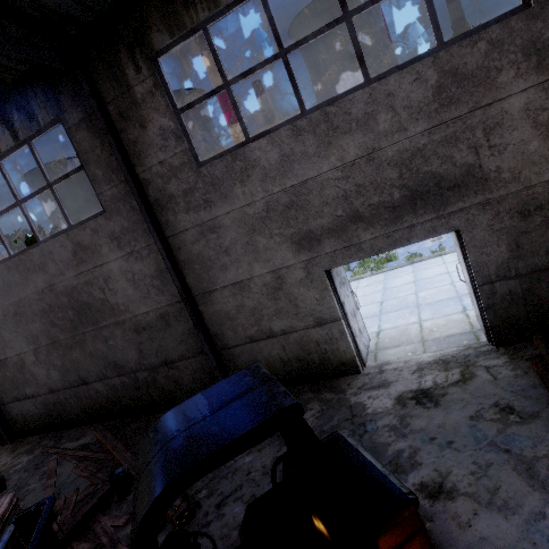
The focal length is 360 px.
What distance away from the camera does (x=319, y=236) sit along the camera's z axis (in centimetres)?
654

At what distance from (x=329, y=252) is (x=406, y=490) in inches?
169

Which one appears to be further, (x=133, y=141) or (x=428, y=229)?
(x=133, y=141)

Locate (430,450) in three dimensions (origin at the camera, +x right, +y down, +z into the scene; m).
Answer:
(2.04, 2.29, 4.63)

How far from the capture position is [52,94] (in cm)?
741

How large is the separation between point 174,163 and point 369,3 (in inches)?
164

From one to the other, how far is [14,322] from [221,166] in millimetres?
7407

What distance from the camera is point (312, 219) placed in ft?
21.3

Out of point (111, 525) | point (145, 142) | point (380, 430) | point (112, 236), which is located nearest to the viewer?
point (380, 430)

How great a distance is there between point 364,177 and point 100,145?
17.3 feet

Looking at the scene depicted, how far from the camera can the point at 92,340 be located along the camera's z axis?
915 centimetres

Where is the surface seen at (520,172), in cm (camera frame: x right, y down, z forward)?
(368, -151, 527)

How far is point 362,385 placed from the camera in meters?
6.70

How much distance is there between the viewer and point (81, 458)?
828 cm

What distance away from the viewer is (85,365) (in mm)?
9491

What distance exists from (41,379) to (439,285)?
37.2 ft

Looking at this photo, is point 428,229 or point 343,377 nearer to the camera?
point 428,229

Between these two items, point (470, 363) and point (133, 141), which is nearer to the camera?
point (470, 363)

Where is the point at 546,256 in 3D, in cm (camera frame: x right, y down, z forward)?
(424, -27, 549)

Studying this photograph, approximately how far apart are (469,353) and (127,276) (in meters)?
7.09

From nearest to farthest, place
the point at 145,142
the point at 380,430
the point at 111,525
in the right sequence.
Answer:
the point at 380,430 < the point at 111,525 < the point at 145,142

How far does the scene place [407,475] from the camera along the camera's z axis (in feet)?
14.5

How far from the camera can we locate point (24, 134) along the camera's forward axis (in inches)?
312
